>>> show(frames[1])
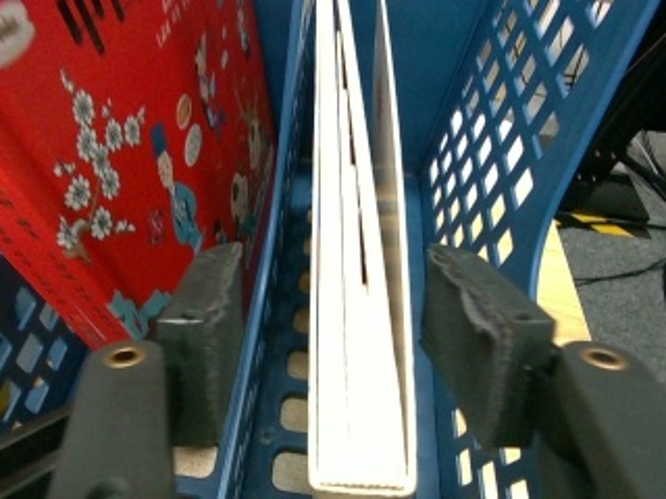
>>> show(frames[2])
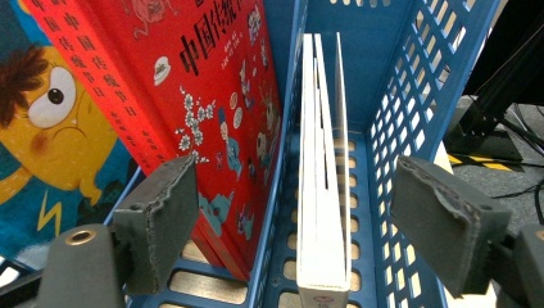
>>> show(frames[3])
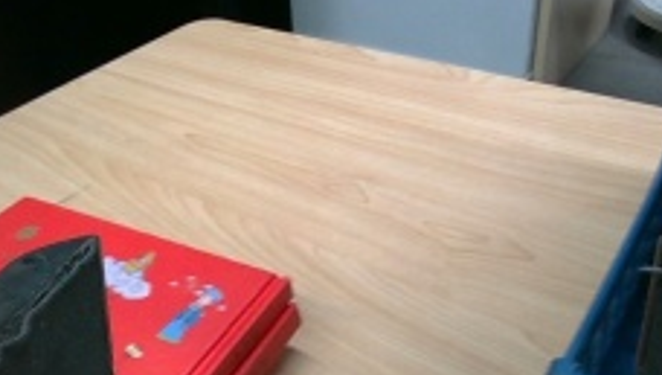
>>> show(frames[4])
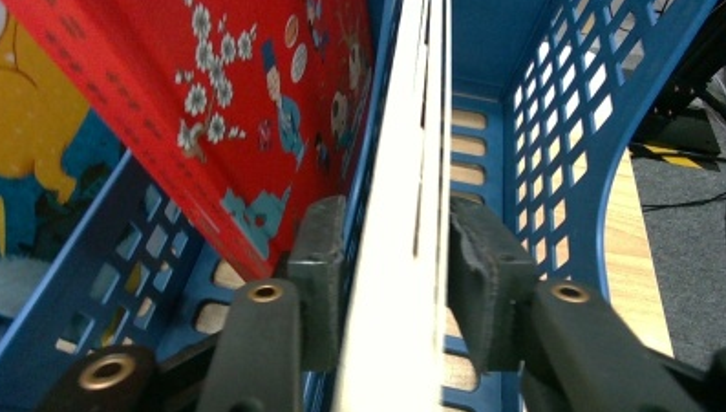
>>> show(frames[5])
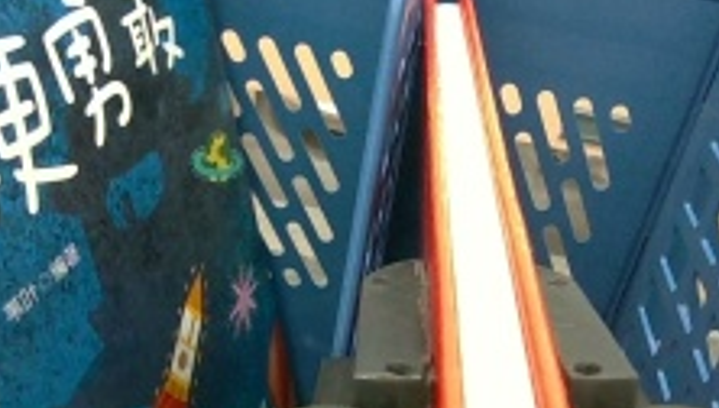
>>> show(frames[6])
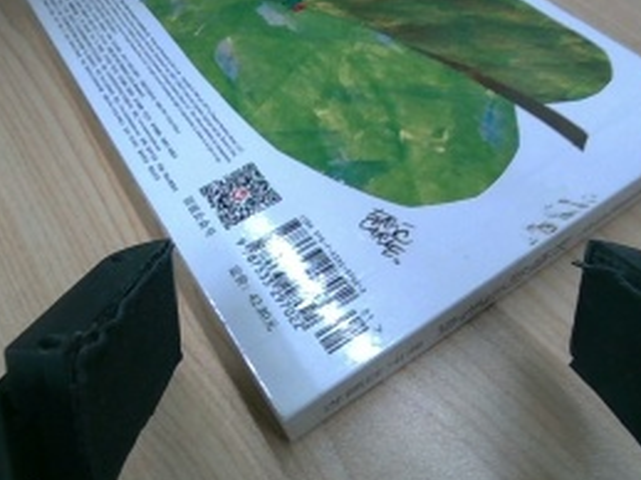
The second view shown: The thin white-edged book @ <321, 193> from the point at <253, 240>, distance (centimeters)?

11.6 centimeters.

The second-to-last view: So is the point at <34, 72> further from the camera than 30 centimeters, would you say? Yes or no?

No.

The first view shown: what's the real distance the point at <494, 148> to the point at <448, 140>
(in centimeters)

6.6 centimeters.

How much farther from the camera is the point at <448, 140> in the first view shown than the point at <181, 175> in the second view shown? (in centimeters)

17.2 centimeters.

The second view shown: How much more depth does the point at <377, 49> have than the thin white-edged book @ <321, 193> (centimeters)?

14.1 centimeters.

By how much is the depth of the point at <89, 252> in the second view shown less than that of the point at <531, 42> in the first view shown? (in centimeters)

11.5 centimeters.

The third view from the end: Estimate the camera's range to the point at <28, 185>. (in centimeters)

14.0 centimeters.

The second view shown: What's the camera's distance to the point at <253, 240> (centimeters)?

20.7 centimeters.

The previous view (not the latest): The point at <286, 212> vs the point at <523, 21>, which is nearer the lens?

The point at <523, 21>.

